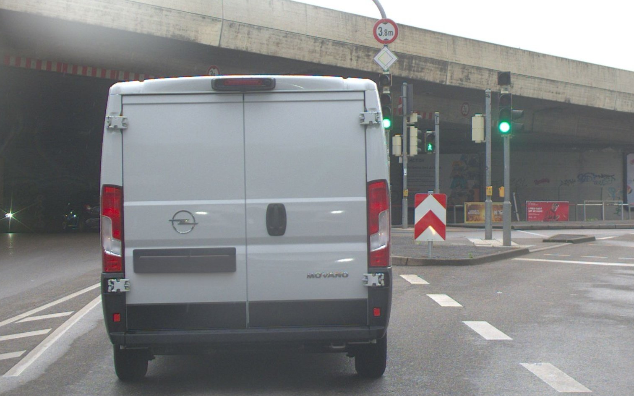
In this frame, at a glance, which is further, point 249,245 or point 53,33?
point 53,33

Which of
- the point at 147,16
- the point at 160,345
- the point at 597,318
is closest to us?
the point at 160,345

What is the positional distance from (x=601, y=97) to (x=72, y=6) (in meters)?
27.5

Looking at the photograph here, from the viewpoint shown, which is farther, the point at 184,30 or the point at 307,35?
the point at 307,35

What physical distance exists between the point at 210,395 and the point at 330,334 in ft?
3.25

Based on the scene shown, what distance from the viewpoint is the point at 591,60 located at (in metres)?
56.7

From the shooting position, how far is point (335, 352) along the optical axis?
10.4 metres

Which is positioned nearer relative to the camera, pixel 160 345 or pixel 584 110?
pixel 160 345

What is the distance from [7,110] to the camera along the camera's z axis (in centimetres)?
5675

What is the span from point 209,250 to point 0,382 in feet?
7.15

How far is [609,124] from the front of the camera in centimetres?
6314

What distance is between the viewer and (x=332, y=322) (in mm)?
9707

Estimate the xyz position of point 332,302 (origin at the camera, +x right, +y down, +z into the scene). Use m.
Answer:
(0.11, 0.70, 9.69)

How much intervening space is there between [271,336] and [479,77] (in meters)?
41.6

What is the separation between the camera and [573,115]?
199 feet

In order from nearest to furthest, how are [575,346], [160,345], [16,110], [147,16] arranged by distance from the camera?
1. [160,345]
2. [575,346]
3. [147,16]
4. [16,110]

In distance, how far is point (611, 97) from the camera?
2280 inches

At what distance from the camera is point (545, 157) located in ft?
223

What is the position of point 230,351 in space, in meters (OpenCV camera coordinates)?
(-0.58, 1.02, 9.65)

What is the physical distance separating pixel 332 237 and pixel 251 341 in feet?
2.86

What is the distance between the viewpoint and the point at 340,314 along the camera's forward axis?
381 inches

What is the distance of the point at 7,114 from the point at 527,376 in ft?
158

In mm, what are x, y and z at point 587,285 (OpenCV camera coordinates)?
(3617, 1171, 19223)
